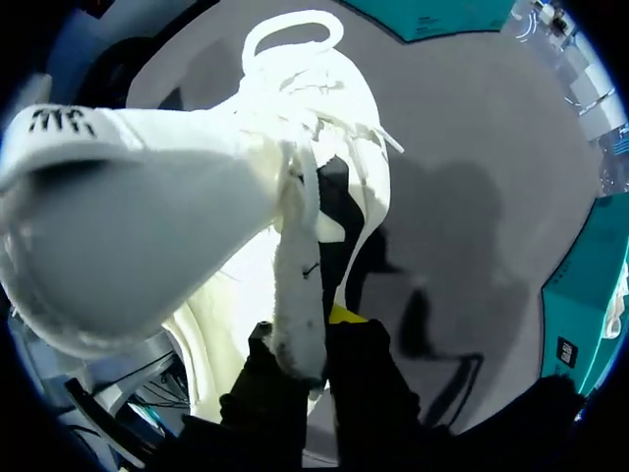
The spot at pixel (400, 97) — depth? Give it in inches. Roughly 8.0 inches.
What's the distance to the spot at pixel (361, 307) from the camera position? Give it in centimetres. Close to 21.3 centimetres.
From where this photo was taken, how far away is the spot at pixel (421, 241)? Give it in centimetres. The camera is 20.0 centimetres from the spot at pixel (421, 241).
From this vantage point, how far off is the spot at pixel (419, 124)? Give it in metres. Maybe 0.200 metres.
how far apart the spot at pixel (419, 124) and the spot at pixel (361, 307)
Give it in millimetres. About 218 millimetres apart.
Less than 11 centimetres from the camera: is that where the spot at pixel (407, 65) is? No.
